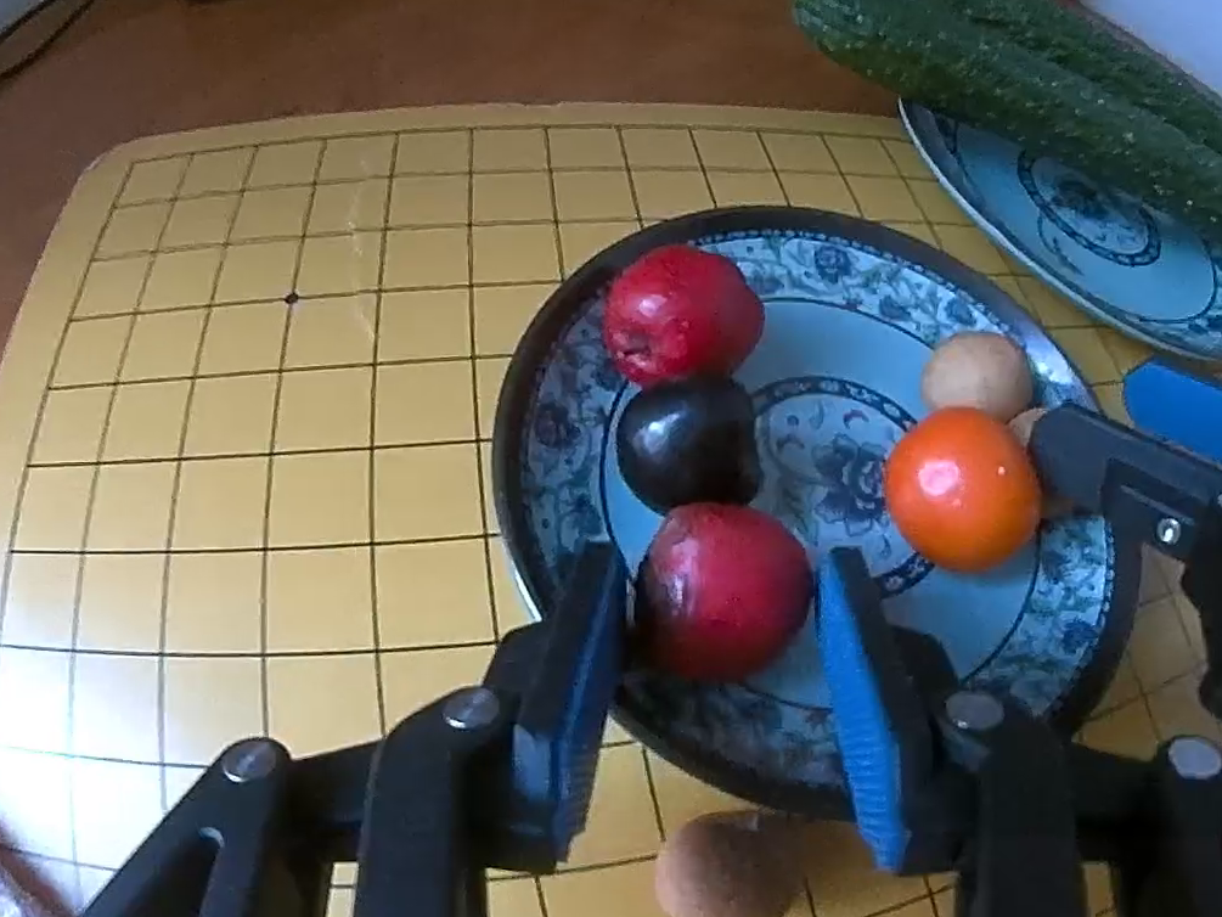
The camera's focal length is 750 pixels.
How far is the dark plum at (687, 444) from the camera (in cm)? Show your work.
Physical size ≈ 2.6 cm
Endpoints: (615, 454), (754, 435)
Apparent size = √((754 − 615)² + (454 − 435)²) = 140 px
Distance = focal length × physical size / apparent size = 750 × 2.6 / 140 = 13.9 cm
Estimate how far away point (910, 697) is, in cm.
8.0
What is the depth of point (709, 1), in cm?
30.9
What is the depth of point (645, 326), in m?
0.15
